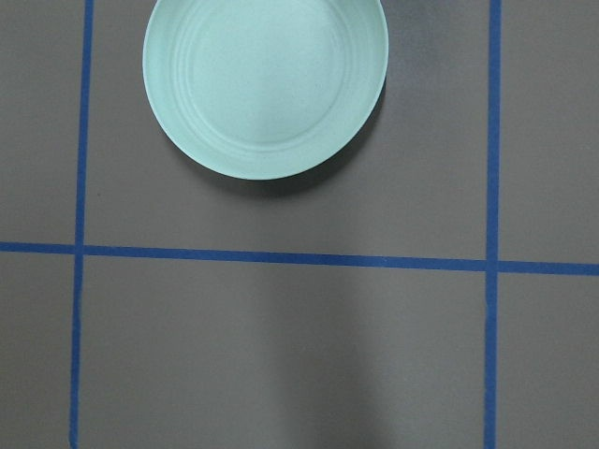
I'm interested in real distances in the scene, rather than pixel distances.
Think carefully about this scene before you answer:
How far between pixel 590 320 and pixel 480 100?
216 millimetres

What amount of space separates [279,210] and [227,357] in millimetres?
153

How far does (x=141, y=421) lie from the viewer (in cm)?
43.8

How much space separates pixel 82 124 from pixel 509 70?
424 millimetres

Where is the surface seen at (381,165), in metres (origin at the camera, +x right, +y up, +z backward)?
(0.076, 0.054, -0.404)

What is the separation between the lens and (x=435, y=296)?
395 mm

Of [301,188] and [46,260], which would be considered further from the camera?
[46,260]

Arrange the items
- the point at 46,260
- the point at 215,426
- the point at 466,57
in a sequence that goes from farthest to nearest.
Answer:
the point at 46,260 > the point at 215,426 > the point at 466,57

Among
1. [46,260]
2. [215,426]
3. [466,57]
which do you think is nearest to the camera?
[466,57]

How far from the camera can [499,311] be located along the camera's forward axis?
386mm

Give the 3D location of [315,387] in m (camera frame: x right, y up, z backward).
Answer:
(0.015, -0.157, -0.410)

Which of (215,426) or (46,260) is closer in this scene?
(215,426)

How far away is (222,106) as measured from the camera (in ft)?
1.392

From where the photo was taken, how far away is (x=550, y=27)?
383 millimetres

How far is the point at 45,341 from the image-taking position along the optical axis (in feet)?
1.499

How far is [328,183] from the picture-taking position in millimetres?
411

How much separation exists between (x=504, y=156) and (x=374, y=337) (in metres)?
0.202

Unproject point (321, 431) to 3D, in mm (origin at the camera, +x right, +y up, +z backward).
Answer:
(21, -198, -409)

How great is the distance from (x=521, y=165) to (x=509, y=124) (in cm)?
3.8

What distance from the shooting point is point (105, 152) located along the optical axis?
450 mm

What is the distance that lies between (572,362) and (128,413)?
0.424 metres

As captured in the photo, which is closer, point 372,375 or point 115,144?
point 372,375

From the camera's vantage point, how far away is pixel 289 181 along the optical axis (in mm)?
418
